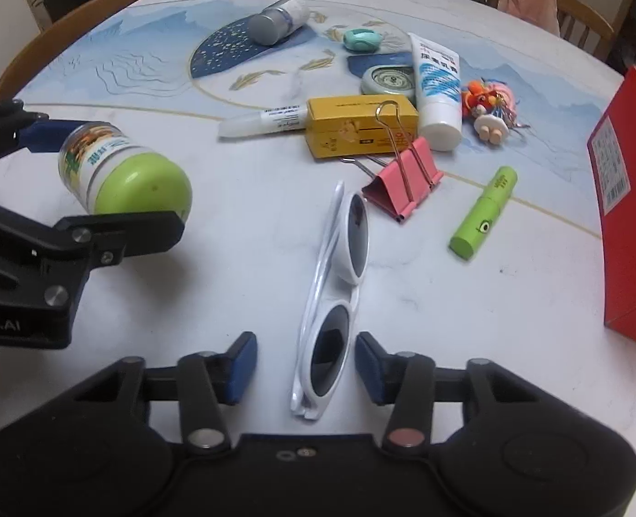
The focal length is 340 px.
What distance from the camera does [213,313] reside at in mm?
177

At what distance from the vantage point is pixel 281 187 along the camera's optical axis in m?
0.216

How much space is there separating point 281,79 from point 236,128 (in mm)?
86

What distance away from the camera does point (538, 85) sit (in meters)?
0.295

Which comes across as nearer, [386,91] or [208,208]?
[208,208]

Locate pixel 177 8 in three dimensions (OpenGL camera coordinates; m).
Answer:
(-0.217, 0.394, -0.393)

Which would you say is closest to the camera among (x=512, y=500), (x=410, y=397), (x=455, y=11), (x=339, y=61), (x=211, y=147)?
(x=512, y=500)

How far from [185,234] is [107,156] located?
0.085 meters

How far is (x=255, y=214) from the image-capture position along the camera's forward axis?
8.12 inches

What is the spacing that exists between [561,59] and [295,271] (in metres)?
0.510

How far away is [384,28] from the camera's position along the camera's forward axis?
33.2cm

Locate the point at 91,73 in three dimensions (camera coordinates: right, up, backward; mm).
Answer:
(-285, 237, -313)

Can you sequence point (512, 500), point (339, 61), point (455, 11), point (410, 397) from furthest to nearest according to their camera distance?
point (455, 11)
point (339, 61)
point (410, 397)
point (512, 500)

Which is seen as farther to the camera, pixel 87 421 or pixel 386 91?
pixel 386 91

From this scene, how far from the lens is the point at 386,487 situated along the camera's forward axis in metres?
0.044

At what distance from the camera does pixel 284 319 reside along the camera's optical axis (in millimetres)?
176

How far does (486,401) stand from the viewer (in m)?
0.068

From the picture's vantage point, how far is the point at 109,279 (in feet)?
0.609

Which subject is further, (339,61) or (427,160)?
(339,61)

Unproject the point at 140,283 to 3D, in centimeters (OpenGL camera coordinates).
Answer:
(-10.6, -1.5, -18.5)

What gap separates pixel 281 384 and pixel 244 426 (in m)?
0.029

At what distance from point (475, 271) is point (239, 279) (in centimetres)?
13.8

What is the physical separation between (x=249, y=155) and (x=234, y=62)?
5.64 inches
